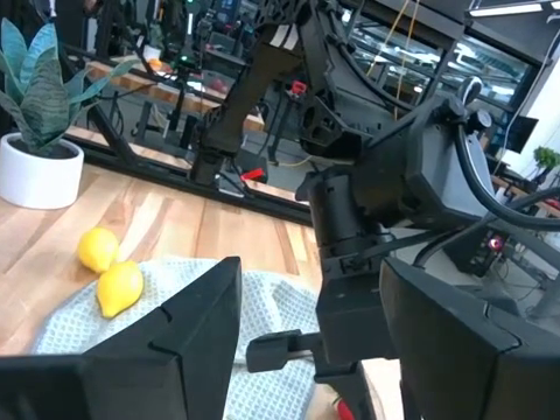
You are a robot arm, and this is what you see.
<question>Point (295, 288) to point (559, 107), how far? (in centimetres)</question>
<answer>470.3 centimetres</answer>
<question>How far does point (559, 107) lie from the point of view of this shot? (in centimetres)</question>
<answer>396.0 centimetres</answer>
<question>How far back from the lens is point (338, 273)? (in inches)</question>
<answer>10.0 inches</answer>
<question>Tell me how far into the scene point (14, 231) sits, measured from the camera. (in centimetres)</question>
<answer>45.4 centimetres</answer>
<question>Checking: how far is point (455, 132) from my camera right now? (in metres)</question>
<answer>0.214 metres</answer>
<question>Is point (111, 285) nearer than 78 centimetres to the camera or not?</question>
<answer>yes</answer>
